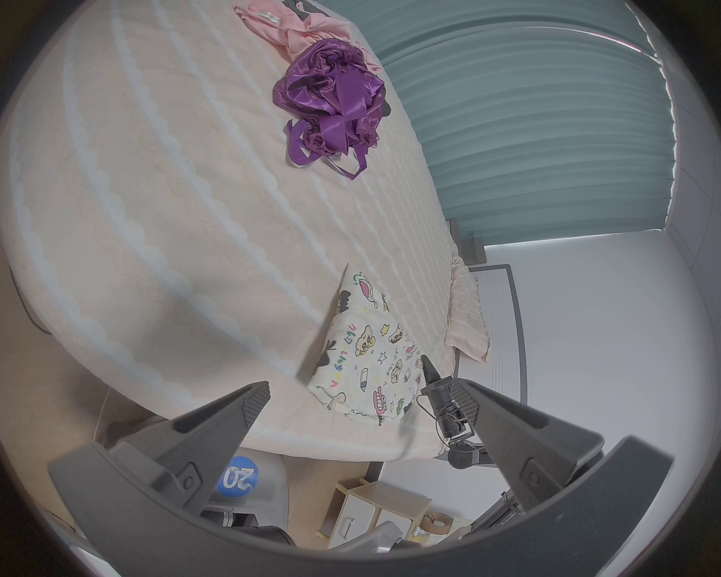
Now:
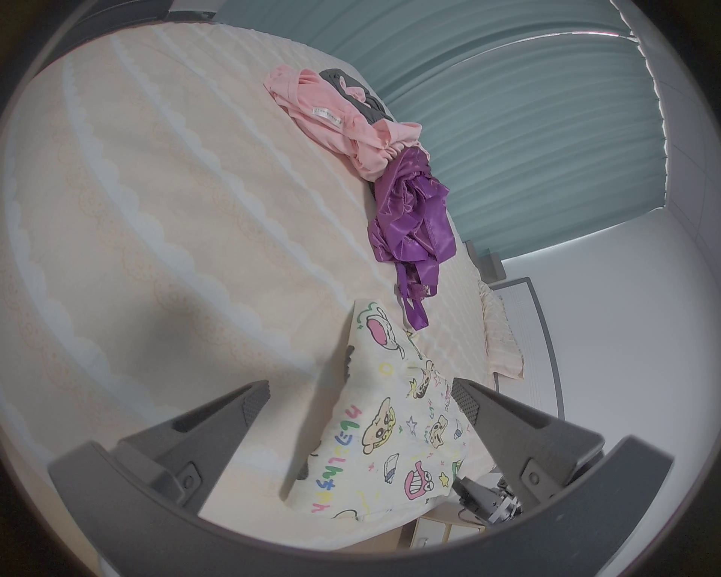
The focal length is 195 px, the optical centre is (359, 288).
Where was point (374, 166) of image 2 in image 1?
[299, 48]
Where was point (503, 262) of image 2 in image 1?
[485, 247]
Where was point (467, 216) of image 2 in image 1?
[452, 191]
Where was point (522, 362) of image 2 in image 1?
[488, 345]
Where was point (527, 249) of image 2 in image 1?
[512, 239]
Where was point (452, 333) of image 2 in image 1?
[384, 244]
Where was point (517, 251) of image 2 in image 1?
[502, 239]
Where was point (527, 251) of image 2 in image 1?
[512, 240]
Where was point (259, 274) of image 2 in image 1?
[159, 65]
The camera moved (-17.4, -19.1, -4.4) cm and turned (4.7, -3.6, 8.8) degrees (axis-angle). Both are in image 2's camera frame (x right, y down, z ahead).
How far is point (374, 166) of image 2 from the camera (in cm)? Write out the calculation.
Same point in image 1: (299, 48)
Lens distortion: too large to triangulate
Estimated depth ~ 26.7 cm
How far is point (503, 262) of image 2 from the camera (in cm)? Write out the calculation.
Same point in image 1: (485, 247)
Lens distortion: too large to triangulate
Estimated depth ~ 167.9 cm
